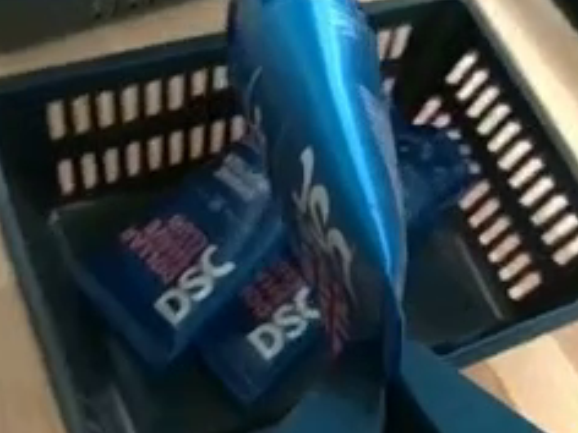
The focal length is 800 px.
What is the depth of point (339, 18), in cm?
13.6
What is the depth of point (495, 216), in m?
0.255
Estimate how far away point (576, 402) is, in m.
0.254
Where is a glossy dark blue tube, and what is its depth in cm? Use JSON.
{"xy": [304, 45], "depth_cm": 13.0}
